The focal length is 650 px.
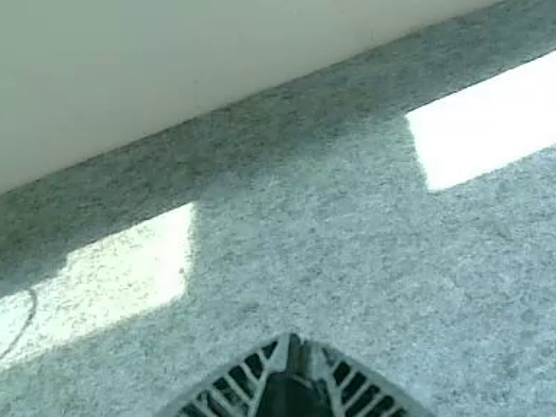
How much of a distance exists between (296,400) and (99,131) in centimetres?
37.7

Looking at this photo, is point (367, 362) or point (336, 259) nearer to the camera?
point (367, 362)

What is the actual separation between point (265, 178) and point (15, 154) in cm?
17.7

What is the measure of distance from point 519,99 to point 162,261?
0.227 m

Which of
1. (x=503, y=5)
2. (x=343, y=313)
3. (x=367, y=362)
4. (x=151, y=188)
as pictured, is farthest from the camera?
(x=503, y=5)

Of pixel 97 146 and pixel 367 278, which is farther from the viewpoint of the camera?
pixel 97 146

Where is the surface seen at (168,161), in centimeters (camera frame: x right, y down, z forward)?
(-7.1, -3.0, 43.6)

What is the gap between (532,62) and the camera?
412mm

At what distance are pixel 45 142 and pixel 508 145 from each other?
299 mm

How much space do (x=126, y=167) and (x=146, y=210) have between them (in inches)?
2.40

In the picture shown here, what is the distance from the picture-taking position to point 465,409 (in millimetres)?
228

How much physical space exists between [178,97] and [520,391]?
32.1 cm

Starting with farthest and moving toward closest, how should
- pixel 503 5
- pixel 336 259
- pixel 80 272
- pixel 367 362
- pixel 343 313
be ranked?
pixel 503 5 > pixel 80 272 > pixel 336 259 > pixel 343 313 > pixel 367 362

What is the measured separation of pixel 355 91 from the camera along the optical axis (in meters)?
0.446

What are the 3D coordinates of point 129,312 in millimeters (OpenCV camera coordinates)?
(-71, 50, 325)

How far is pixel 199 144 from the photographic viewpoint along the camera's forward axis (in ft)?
1.455

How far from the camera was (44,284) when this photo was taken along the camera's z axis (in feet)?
1.191

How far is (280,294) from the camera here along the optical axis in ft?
0.999

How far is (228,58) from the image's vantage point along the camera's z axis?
0.464 m

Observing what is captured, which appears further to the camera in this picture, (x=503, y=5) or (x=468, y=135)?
(x=503, y=5)

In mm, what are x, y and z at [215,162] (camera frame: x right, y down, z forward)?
(-39, -29, 418)

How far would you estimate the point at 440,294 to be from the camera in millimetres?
276

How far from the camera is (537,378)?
0.229 metres
